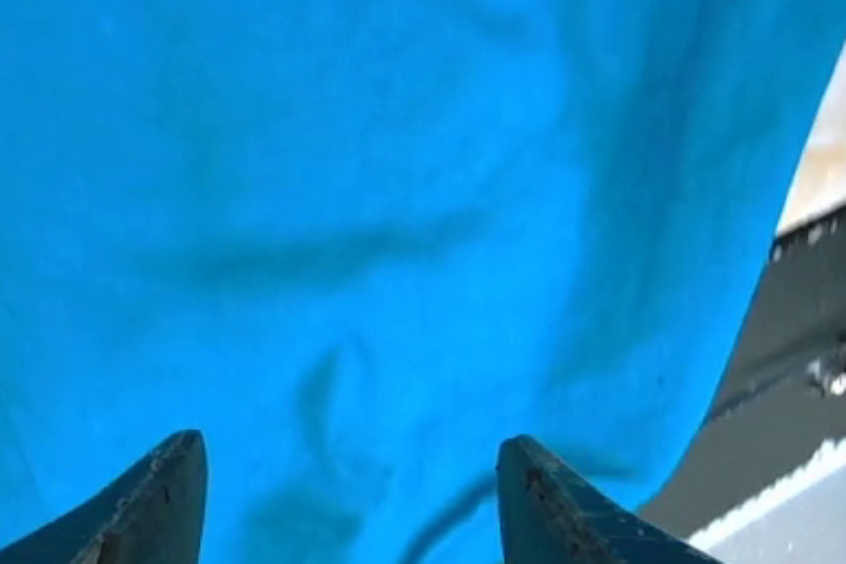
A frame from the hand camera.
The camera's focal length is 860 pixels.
how far is the t-shirt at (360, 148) away from the gripper tips
Report lengths in millimeters. Answer in a sentence.
The straight-line distance between the gripper tips and the t-shirt is 158 millimetres.

